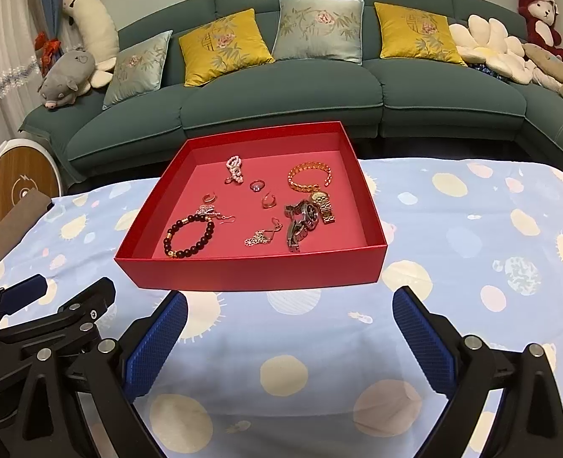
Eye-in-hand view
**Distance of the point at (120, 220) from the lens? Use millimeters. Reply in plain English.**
Around 334 mm.

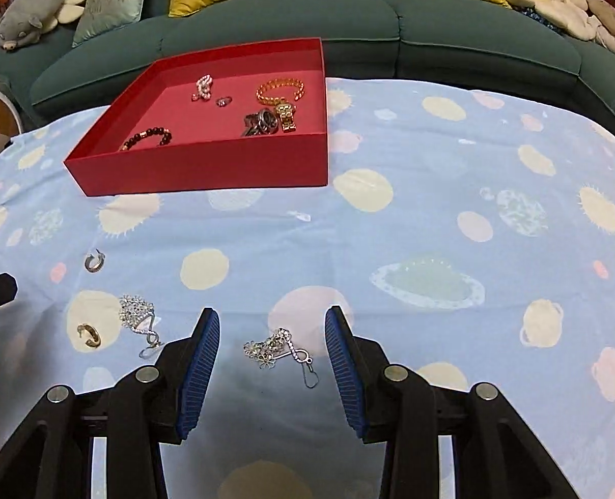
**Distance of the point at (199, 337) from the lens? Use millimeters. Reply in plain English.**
Around 92 mm.

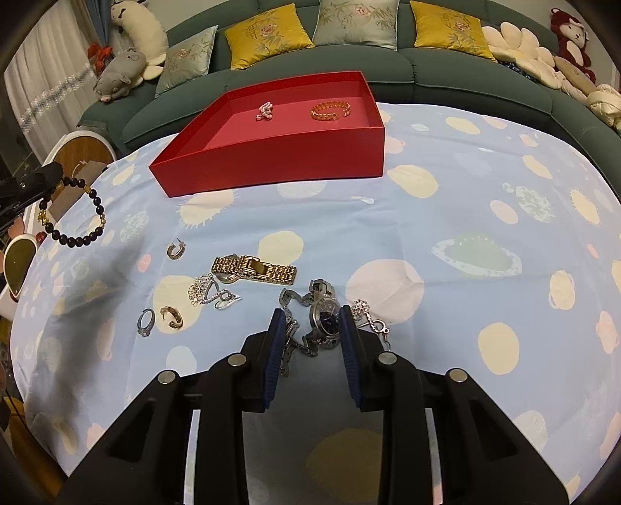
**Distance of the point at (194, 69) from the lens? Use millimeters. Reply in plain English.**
Around 889 mm.

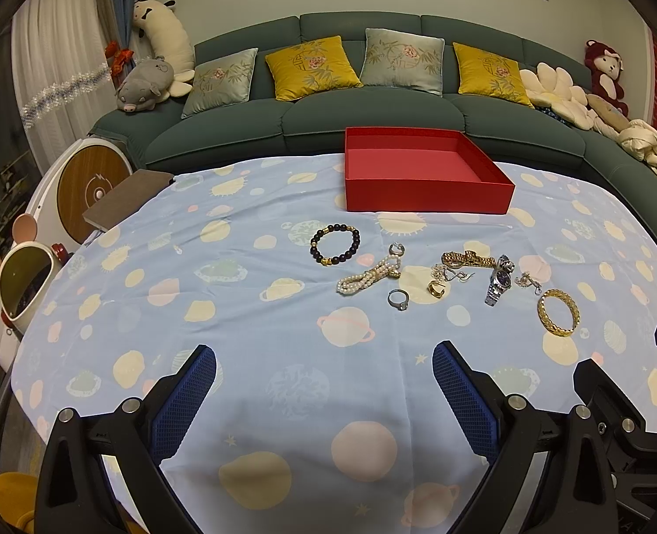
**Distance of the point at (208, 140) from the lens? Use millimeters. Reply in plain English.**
Around 958 mm.

